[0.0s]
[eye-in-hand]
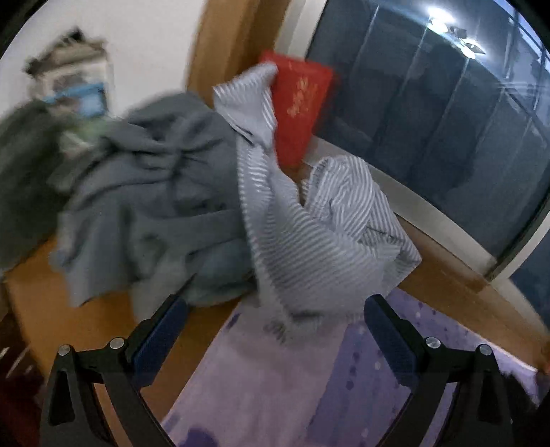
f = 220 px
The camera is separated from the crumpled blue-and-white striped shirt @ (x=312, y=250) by 219mm.
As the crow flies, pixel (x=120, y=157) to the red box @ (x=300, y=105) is 256mm.
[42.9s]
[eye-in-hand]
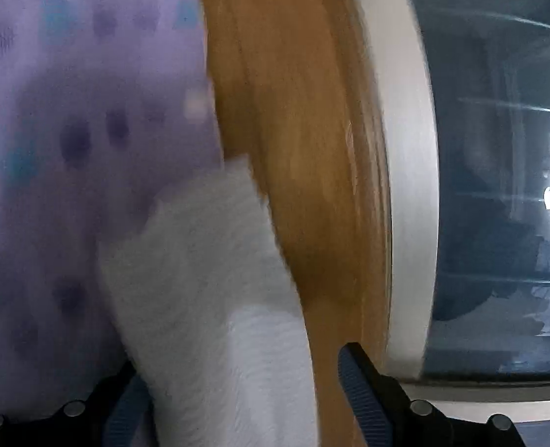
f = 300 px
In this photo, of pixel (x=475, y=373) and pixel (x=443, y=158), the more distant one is pixel (x=475, y=373).
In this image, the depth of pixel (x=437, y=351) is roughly 319mm.
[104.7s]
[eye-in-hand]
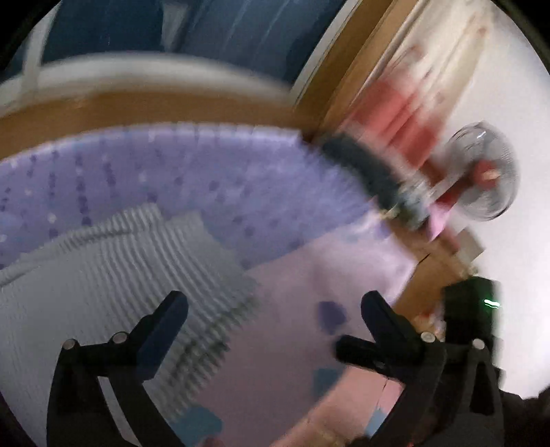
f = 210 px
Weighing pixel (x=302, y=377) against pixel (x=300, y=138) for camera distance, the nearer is pixel (x=302, y=377).
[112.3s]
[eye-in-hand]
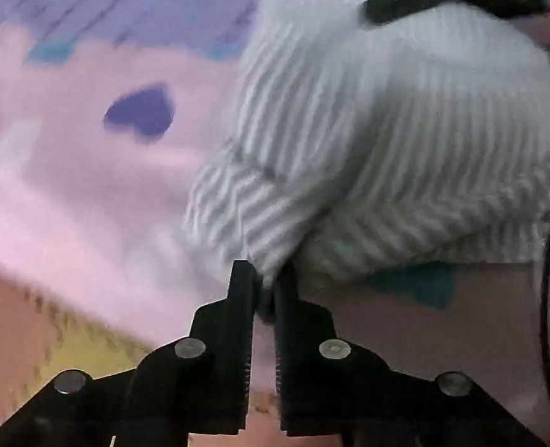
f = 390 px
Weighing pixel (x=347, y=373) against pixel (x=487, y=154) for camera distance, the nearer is pixel (x=347, y=373).
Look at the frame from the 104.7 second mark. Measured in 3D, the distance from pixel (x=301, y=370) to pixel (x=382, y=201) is 462mm.
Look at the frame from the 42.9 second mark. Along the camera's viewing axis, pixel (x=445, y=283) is 296mm out.
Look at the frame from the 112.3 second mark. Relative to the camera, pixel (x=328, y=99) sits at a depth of 147mm.
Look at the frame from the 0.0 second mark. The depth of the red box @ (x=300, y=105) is 295mm.
